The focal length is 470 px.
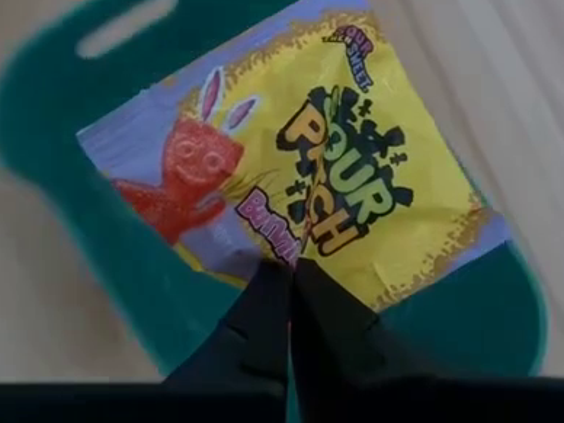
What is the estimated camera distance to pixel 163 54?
6.97 inches

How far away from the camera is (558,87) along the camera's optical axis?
0.683 feet

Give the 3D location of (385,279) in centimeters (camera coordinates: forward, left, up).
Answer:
(11.3, -2.4, -1.6)

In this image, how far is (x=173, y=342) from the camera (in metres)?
0.176

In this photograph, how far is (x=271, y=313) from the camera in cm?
7.8

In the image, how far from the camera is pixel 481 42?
203mm

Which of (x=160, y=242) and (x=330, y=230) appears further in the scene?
(x=160, y=242)

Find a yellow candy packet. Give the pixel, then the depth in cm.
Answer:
(313, 169), 10.4 cm

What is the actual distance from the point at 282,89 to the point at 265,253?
3.6 cm

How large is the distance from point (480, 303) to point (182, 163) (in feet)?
0.481

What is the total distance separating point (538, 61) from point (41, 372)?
0.766 feet

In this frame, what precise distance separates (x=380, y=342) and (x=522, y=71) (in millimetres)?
178

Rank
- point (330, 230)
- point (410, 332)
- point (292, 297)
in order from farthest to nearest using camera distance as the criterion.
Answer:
1. point (410, 332)
2. point (330, 230)
3. point (292, 297)

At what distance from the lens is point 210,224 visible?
0.326ft

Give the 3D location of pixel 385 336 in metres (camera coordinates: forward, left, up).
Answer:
(0.071, -0.015, -0.018)

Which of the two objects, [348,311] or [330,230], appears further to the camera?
[330,230]

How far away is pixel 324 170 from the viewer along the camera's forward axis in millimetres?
109

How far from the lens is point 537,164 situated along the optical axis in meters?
0.205
